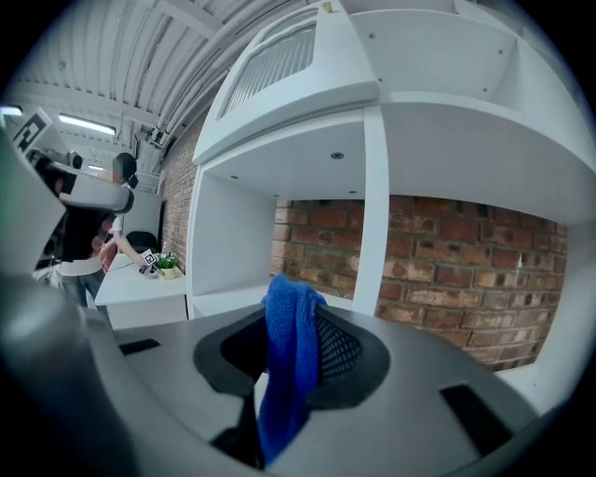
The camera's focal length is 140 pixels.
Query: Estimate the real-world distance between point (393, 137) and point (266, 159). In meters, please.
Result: 0.152
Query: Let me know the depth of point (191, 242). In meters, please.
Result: 0.218
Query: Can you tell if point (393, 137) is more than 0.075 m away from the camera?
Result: Yes
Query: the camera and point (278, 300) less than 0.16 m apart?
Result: Yes
